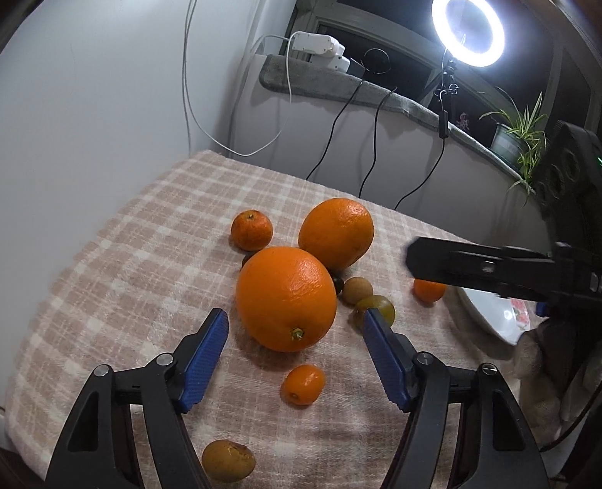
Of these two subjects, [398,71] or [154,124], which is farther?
[398,71]

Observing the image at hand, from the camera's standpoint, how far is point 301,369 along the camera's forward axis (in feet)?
0.428

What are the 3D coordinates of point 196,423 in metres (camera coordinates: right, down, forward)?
(-0.060, 0.102, 0.097)

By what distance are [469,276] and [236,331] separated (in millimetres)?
145

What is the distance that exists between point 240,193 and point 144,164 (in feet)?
0.436

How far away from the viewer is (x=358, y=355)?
16.4cm

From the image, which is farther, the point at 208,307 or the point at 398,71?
the point at 398,71

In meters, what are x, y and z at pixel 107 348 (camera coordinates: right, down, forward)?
(-0.129, 0.069, 0.107)

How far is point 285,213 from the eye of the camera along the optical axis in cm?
28.5

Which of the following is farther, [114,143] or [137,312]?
[114,143]

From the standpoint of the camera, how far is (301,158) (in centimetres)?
53.1

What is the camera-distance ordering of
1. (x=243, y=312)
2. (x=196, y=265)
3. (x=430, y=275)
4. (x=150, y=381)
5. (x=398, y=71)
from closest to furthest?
(x=150, y=381) < (x=430, y=275) < (x=243, y=312) < (x=196, y=265) < (x=398, y=71)

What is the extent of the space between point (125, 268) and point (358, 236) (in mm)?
198

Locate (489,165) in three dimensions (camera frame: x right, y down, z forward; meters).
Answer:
(0.501, -0.212, 0.456)

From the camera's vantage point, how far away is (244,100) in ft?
1.475

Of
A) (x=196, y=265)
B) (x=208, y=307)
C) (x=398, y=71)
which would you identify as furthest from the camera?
(x=398, y=71)

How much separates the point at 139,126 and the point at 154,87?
0.163 ft

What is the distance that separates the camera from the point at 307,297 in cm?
12.4

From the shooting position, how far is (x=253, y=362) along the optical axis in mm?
140

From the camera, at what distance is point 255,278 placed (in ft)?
0.425

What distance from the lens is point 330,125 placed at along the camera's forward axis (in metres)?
0.474

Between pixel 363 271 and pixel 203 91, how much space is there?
361 millimetres

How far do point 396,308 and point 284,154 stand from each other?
437 mm
